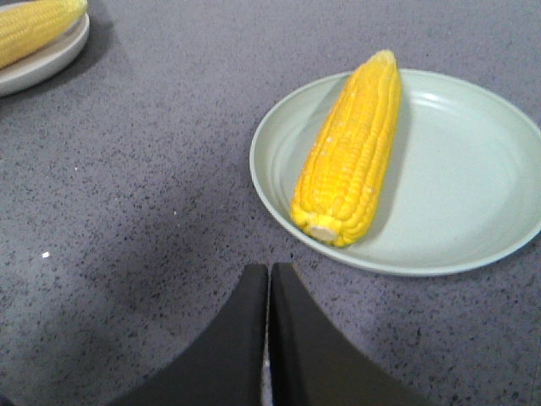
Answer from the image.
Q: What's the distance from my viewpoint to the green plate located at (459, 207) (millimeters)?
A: ~278mm.
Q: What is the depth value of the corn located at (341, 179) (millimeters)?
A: ~251mm.
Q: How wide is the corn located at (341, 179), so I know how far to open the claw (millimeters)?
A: ~48mm.
